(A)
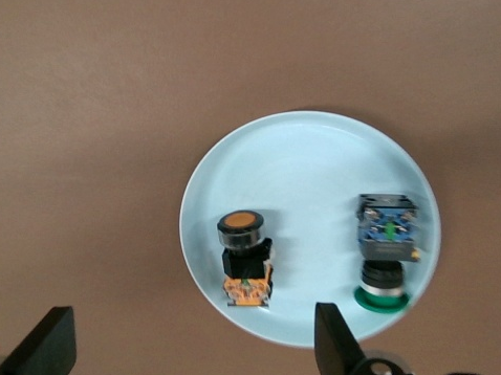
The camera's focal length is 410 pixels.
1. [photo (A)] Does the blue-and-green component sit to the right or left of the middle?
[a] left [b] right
[b]
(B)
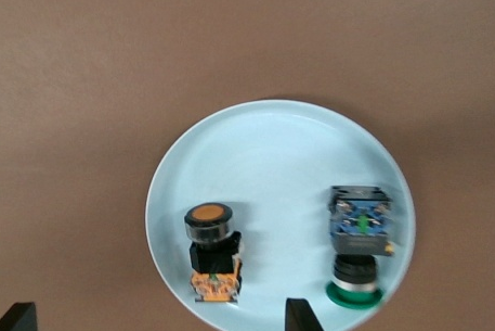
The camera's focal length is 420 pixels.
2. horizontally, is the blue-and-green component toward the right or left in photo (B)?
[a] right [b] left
[a]
